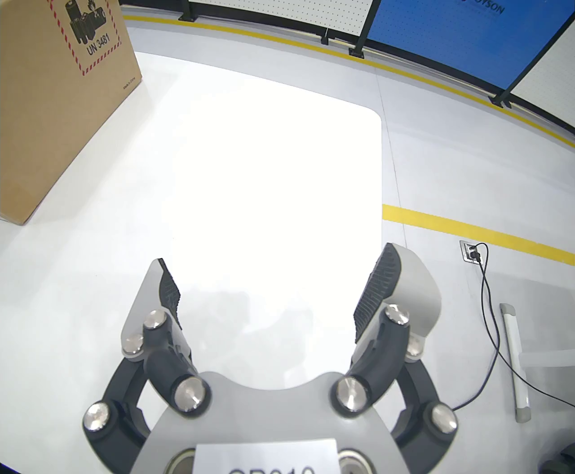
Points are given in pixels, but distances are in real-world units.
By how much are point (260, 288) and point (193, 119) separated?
0.933 feet

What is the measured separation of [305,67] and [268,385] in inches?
81.44

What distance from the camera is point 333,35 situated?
5.803 ft

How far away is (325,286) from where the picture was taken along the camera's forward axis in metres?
0.254

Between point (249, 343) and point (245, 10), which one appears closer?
point (249, 343)

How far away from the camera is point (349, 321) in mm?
242

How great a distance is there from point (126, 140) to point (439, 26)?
101.09 inches

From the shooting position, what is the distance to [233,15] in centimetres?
171.8

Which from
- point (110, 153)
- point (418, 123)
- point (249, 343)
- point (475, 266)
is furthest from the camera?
point (418, 123)

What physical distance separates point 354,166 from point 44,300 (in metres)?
0.418

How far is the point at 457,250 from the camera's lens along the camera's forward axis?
1.097m

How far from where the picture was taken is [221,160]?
1.013ft

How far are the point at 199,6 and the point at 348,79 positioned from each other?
1417mm

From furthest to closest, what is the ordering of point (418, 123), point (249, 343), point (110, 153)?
point (418, 123) → point (110, 153) → point (249, 343)

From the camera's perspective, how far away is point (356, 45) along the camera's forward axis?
1804mm

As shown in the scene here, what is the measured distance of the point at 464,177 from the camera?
1369 millimetres

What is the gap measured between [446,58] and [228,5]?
1.952m

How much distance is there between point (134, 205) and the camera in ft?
0.860

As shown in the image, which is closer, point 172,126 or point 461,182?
point 172,126

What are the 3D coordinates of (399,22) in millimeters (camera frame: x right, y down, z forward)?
(981, -1791, 1609)

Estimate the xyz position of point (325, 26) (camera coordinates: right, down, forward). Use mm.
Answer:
(383, -1819, 1720)

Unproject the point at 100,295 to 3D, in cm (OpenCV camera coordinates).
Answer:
(-18.2, 5.6, 21.8)

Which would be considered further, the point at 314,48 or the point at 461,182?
the point at 314,48
